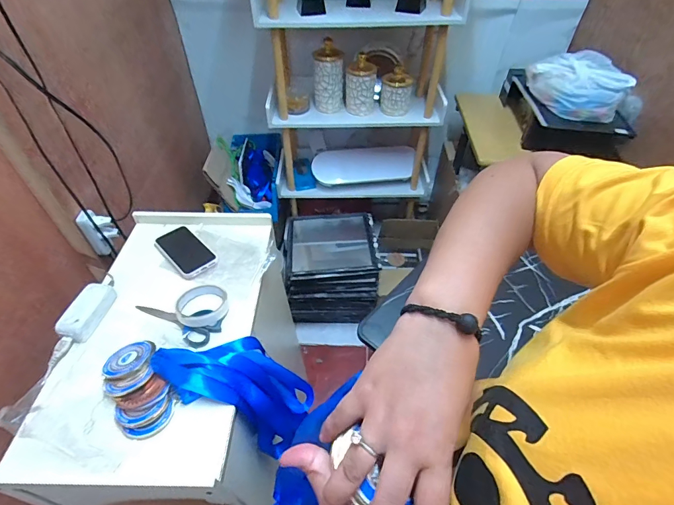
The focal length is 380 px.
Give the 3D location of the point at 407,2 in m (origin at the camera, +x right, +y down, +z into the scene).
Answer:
(0.231, -0.823, 1.249)

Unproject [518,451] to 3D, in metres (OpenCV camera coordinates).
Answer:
(0.111, 0.122, 0.232)

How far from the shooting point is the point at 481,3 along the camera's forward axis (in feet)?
4.956

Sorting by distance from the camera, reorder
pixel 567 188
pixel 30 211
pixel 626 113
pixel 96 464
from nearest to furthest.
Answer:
1. pixel 567 188
2. pixel 96 464
3. pixel 30 211
4. pixel 626 113

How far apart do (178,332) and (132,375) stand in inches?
3.75

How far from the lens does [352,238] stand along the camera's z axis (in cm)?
172.1

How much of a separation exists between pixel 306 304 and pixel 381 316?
74.8 centimetres

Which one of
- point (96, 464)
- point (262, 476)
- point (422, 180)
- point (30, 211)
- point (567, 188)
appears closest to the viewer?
point (567, 188)

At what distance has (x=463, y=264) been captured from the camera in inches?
11.86

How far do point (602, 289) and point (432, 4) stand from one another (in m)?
1.201

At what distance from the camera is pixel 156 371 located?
1.851 ft

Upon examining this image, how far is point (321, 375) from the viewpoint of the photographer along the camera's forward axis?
1474 millimetres

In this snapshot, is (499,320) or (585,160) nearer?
(585,160)

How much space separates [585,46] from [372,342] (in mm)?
1315

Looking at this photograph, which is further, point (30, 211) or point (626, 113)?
point (626, 113)

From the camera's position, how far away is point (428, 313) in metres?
0.271

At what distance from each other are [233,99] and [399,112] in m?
0.747

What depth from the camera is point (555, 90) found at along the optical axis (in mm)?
1179

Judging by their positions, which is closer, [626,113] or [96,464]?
[96,464]

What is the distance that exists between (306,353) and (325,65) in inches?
42.58

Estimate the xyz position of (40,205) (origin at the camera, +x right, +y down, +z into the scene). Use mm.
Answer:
(-617, -97, 788)

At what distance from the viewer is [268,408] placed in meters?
0.619

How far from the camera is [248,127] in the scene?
175.4cm
